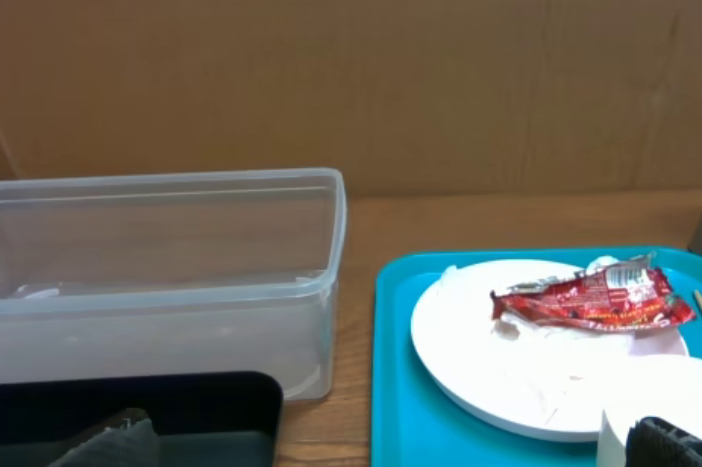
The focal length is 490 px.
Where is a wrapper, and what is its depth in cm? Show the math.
Location: (582, 297)
Endpoints: (491, 316), (671, 289)
Apparent size = √((671 - 491)² + (316 - 289)²) = 182 px
Physical size ≈ 13.4 cm
Distance = focal length × physical size / apparent size = 490 × 13.4 / 182 = 36.1 cm
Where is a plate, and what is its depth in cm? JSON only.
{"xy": [514, 373], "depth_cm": 33.5}
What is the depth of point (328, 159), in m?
0.600
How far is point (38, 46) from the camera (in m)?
0.535
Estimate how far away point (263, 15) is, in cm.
51.6
